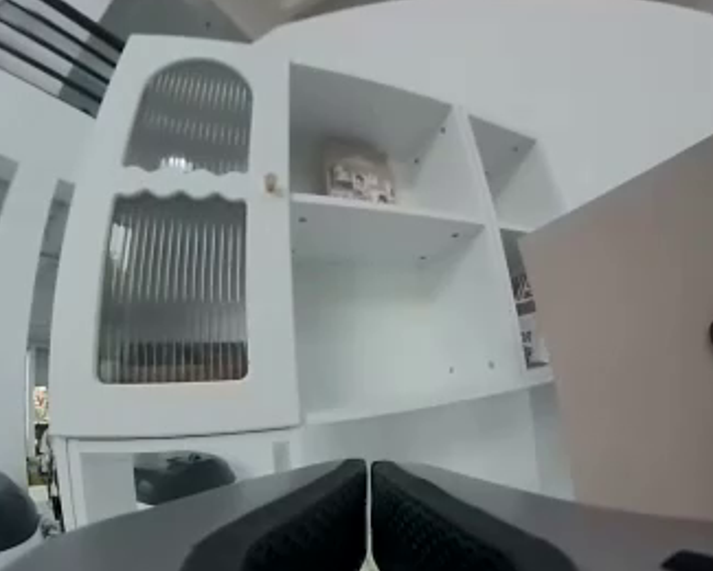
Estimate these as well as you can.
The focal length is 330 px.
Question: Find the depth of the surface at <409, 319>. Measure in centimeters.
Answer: 76.7 cm

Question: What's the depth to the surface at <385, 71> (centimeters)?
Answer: 136.7 cm

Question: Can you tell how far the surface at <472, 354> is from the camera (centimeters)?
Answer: 65.4 cm

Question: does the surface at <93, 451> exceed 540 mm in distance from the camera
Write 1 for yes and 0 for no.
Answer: 0

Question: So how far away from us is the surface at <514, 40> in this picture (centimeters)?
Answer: 111.3 cm

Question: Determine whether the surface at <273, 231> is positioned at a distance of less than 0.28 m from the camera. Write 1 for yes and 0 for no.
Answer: 0

